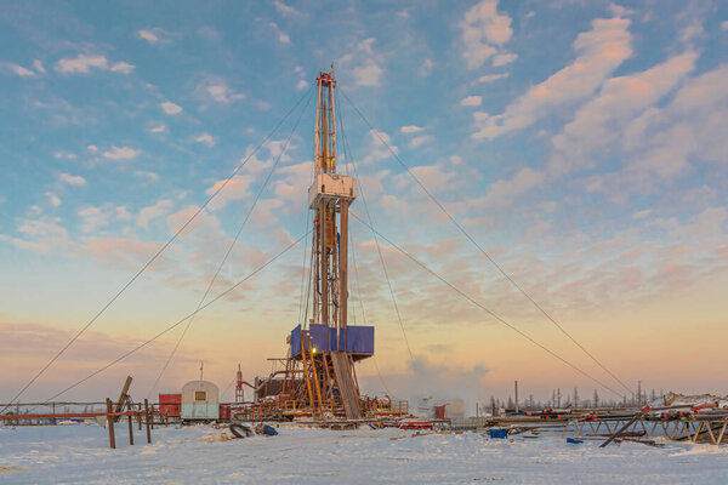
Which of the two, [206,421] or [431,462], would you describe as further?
[206,421]

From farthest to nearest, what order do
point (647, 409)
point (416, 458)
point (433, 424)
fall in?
point (433, 424) > point (647, 409) > point (416, 458)

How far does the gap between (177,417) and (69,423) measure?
8152mm

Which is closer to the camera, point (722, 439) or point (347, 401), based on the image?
point (722, 439)

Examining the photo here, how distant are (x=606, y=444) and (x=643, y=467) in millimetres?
7170

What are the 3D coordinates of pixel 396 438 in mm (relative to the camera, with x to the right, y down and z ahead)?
(1378, 8400, 24375)

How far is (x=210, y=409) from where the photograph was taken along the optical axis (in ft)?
129

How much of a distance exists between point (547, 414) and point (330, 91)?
96.7 feet

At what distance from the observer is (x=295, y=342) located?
1576 inches

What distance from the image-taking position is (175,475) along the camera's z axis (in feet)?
45.6

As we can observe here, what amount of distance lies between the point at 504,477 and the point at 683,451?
10.1 m

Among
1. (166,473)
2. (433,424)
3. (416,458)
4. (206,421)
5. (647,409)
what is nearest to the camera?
(166,473)

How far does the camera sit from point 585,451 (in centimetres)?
1975

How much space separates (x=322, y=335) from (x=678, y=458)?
24312 mm

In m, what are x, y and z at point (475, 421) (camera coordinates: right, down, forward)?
(6.60, 10.64, 33.81)

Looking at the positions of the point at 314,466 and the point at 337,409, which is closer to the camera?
the point at 314,466

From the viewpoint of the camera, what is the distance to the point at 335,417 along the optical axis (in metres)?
34.9

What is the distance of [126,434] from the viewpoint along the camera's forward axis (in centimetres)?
2881

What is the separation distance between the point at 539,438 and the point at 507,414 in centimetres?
1691

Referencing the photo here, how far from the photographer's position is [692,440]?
23734 millimetres

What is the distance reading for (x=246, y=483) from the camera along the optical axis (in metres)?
12.6

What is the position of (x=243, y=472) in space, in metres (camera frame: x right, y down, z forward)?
(-3.08, 5.86, 14.48)

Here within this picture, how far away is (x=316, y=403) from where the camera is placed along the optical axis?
37.8 metres
